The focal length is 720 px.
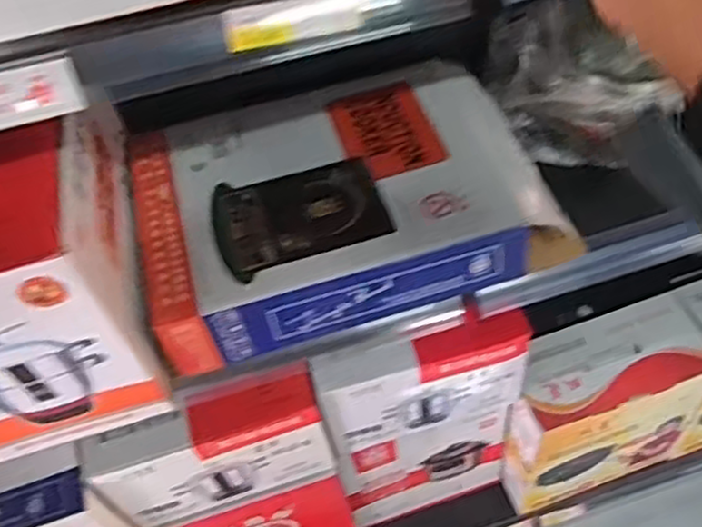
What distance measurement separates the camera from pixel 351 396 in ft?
3.417

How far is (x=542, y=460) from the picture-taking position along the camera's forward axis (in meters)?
1.232

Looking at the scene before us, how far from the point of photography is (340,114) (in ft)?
3.094

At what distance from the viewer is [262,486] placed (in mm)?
1102

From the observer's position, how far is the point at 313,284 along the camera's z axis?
77.6cm

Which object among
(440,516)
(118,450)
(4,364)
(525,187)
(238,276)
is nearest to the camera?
(4,364)

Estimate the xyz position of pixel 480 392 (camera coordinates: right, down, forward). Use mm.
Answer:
(210, 209, 1124)

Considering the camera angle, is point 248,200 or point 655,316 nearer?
point 248,200

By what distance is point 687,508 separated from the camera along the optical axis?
1.394m

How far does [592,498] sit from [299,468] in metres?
0.751

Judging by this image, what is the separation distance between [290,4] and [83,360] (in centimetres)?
37.8

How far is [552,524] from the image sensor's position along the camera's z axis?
1423mm

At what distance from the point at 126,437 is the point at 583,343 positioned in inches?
30.25

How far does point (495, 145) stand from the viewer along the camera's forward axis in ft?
2.961

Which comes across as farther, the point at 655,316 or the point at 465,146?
the point at 655,316

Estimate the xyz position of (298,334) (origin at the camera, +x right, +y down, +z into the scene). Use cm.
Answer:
(-5.7, 8.1, 79.6)

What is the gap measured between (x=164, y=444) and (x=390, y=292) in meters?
0.455

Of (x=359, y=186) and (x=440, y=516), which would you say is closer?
(x=359, y=186)

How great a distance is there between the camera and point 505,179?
33.79 inches

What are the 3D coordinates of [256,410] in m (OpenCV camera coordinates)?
(-0.131, 0.208, 1.003)

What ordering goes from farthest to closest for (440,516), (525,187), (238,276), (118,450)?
(440,516) → (118,450) → (525,187) → (238,276)

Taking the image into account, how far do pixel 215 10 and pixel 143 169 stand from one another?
43.9 cm

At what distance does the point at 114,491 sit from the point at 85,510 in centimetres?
4.6
